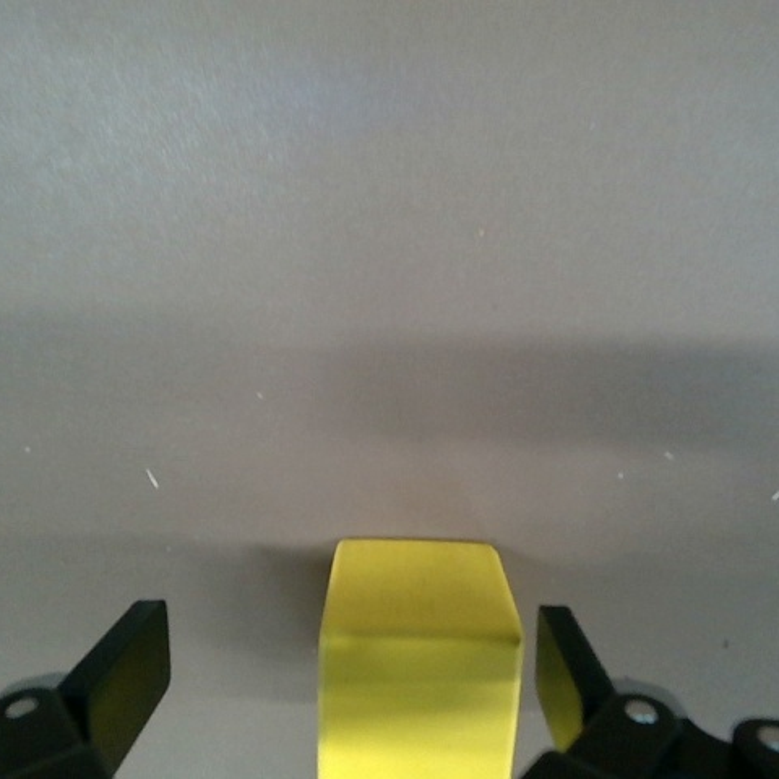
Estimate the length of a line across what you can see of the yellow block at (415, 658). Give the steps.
True size: about 4.7 cm
Edge pixels: (320, 658), (521, 658)
Size in pixels = 521 - 320 = 201 px
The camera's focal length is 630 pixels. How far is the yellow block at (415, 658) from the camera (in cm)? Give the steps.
Distance from the camera = focal length * true size / size in pixels = 630 * 4.7 / 201 = 14.7 cm
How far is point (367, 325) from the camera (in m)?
0.18
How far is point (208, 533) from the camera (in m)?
0.20
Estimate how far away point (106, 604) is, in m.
0.20
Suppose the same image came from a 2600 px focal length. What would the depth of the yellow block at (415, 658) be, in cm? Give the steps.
Distance from the camera = focal length * true size / size in pixels = 2600 * 4.7 / 201 = 60.8 cm
